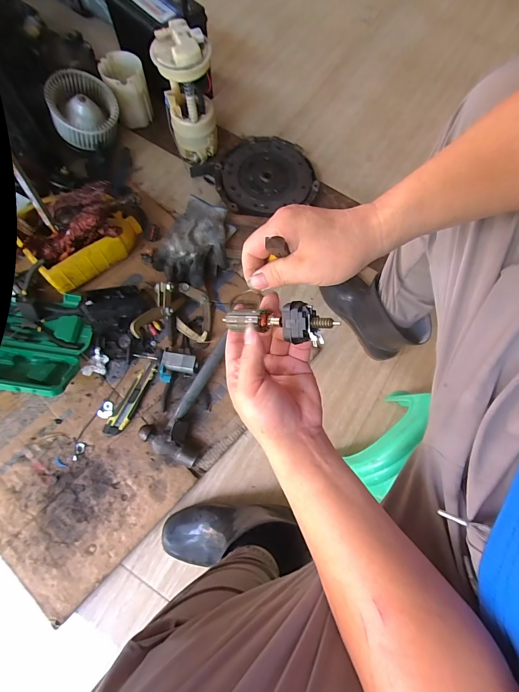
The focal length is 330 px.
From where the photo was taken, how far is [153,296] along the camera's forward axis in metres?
0.730

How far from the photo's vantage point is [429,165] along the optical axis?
255 mm

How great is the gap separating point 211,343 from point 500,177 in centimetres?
55.6

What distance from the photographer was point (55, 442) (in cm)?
65.2

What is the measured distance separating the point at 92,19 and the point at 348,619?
5.242 feet

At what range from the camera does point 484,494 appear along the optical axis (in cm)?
27.8

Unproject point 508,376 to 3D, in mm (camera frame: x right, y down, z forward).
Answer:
(231, 28, 306)

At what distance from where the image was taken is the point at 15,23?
0.784 meters

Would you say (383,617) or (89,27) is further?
(89,27)

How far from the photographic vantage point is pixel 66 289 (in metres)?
0.699

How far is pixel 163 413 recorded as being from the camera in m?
0.674

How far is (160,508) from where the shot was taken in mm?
621

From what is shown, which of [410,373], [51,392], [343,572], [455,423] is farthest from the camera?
[410,373]

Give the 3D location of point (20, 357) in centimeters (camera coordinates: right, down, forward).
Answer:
(-48.6, 2.4, 66.9)

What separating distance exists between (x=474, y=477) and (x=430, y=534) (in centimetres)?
6.9

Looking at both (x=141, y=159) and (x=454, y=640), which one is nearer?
(x=454, y=640)

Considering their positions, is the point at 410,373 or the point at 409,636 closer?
the point at 409,636

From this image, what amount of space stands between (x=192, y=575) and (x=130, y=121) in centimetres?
109.3

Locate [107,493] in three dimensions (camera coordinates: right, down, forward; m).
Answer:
(-0.292, 0.282, 0.632)

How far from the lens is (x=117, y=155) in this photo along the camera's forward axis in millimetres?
841

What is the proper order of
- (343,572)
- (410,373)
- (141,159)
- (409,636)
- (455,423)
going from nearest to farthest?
(409,636) < (343,572) < (455,423) < (410,373) < (141,159)

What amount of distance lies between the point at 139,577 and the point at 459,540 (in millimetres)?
557

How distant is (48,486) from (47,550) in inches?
4.31
